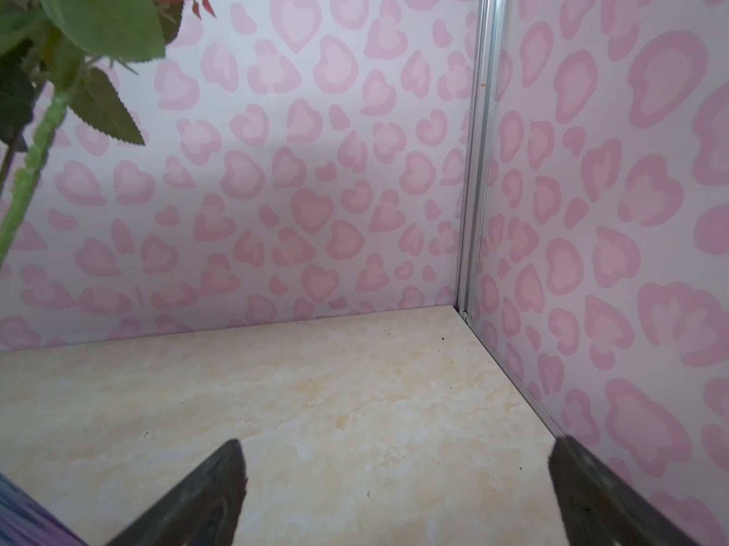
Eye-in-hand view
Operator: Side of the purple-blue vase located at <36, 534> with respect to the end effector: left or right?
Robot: Left.
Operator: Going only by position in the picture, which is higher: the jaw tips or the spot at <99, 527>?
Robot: The jaw tips.
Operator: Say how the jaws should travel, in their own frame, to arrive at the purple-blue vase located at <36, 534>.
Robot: 15.9 cm left, 6.9 cm down, 1.5 cm forward.
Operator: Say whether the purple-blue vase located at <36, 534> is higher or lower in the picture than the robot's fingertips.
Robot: Lower.
